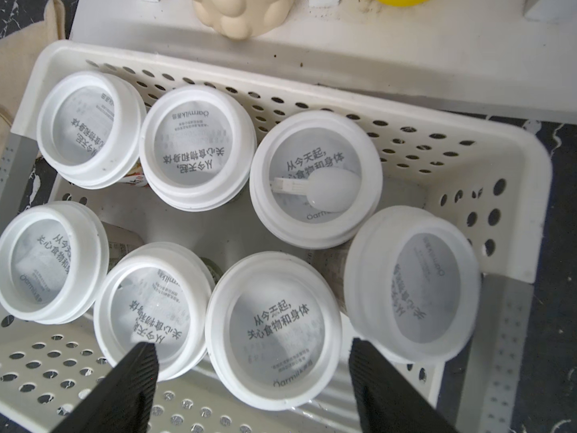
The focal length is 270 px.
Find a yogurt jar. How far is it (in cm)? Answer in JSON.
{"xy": [274, 329], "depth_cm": 14.0}
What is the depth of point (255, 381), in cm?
13.1
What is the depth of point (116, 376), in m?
0.075
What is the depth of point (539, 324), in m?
0.183
